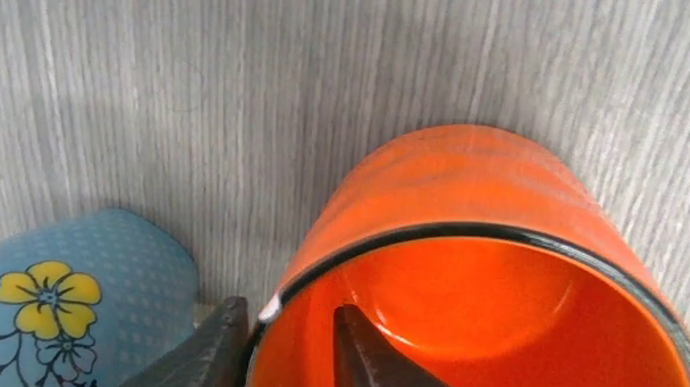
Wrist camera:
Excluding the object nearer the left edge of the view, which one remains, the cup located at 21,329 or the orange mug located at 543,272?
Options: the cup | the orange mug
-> the orange mug
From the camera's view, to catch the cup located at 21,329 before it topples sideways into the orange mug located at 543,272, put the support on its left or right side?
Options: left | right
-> right
